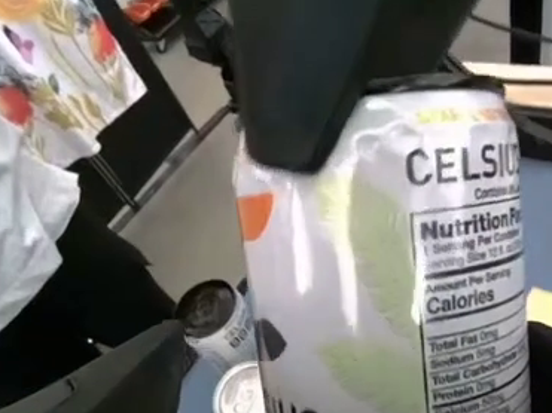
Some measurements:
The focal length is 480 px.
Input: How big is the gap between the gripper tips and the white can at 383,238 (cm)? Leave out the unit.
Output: 4.7
